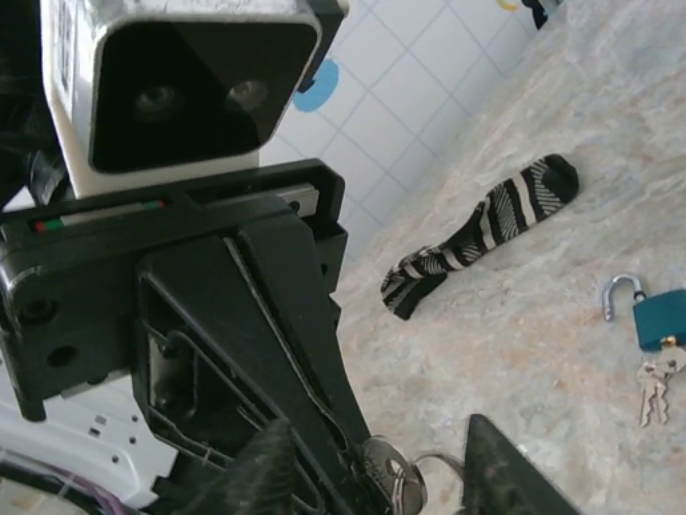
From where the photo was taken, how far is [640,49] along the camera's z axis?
1.786ft

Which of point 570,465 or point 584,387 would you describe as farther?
point 584,387

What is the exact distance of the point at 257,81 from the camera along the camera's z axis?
0.107 m

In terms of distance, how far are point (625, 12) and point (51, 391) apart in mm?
711

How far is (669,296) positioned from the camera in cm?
33.8

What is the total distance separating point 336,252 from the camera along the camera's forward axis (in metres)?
0.179

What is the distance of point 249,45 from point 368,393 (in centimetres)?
49.0

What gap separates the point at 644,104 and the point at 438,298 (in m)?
0.278

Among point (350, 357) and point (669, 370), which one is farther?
point (350, 357)

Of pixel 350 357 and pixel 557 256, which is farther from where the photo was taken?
pixel 350 357

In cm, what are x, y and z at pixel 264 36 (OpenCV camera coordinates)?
(-1.4, -4.0, 9.6)

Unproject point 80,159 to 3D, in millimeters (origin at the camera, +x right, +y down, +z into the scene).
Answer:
(-60, -23, 121)

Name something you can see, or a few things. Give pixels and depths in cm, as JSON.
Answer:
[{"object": "blue padlock", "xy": [665, 317], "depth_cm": 33.2}, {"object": "striped sock", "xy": [482, 233], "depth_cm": 54.3}]

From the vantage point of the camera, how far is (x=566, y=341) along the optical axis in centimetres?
39.7

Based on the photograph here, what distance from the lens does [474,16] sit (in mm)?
778

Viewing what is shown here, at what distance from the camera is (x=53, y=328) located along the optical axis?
122 mm

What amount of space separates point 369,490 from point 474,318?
40.1cm

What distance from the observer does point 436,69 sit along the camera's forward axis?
2.563 ft
